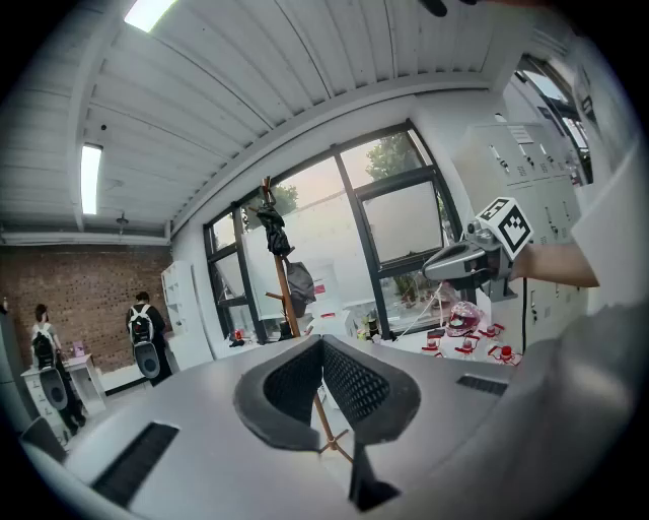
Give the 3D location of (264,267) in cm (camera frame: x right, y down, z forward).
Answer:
(-80.7, 9.9, 204.7)

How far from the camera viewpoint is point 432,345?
35.38 inches

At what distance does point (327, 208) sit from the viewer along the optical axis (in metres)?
1.698

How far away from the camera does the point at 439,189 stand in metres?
1.227

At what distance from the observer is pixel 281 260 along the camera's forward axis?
0.660m

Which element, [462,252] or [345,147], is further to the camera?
[345,147]

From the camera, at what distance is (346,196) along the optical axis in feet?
5.288

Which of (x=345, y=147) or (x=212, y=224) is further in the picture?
(x=212, y=224)

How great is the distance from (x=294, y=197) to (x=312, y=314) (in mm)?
1435

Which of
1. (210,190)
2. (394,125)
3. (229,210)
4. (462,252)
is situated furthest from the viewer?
(229,210)

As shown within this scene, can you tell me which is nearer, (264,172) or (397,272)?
(397,272)

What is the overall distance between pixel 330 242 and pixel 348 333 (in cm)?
98.8

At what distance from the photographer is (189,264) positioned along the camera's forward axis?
6.869 ft

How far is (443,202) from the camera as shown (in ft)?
4.063

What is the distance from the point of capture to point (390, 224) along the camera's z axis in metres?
1.497

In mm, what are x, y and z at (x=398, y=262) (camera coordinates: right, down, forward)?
(757, 20, 1442)

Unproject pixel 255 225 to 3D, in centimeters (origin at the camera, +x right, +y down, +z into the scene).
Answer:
(-100.0, -51.4, 214.0)

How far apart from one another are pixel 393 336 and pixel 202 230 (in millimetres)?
3466

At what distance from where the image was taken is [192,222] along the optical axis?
7.406ft

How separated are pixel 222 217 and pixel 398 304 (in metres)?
2.996

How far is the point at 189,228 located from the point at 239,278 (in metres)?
1.425

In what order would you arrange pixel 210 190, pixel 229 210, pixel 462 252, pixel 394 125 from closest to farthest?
pixel 462 252
pixel 394 125
pixel 210 190
pixel 229 210

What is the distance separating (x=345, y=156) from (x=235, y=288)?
99.67 inches
